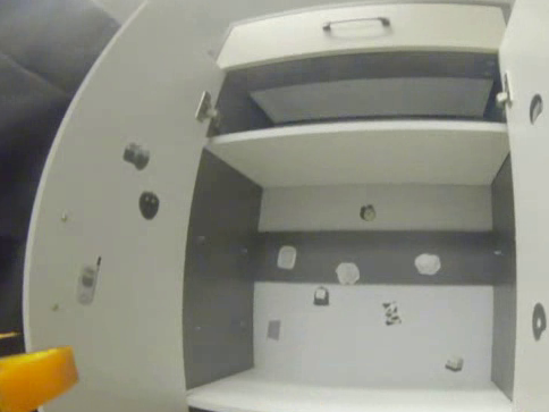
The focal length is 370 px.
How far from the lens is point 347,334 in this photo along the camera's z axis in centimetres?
66.9

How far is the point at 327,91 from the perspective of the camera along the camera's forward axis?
0.688 m

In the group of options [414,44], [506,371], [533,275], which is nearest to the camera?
[533,275]

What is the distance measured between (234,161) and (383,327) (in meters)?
0.461

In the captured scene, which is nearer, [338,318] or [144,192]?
[144,192]

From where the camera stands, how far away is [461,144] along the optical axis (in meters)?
0.501

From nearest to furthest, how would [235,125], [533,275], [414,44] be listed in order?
1. [533,275]
2. [414,44]
3. [235,125]

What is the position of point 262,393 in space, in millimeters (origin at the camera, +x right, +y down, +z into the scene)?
(-41, 333, 524)

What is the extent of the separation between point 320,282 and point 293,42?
52.9 cm

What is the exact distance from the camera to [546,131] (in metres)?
0.271

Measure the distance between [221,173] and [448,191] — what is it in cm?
44.4

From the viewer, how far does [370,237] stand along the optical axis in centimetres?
70.9

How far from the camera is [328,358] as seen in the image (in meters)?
0.671

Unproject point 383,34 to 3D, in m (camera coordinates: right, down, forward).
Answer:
(0.150, -0.339, 0.544)

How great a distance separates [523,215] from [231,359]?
0.583 meters

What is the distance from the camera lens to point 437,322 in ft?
1.975

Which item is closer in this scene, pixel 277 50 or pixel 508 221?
pixel 508 221

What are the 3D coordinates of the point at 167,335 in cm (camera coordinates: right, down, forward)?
(-16.5, 19.1, 47.6)

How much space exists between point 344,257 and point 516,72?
0.505 metres

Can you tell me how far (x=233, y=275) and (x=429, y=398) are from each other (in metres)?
0.438

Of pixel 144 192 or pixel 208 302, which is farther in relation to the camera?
pixel 208 302

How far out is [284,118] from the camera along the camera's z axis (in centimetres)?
81.7

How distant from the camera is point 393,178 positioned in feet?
2.275
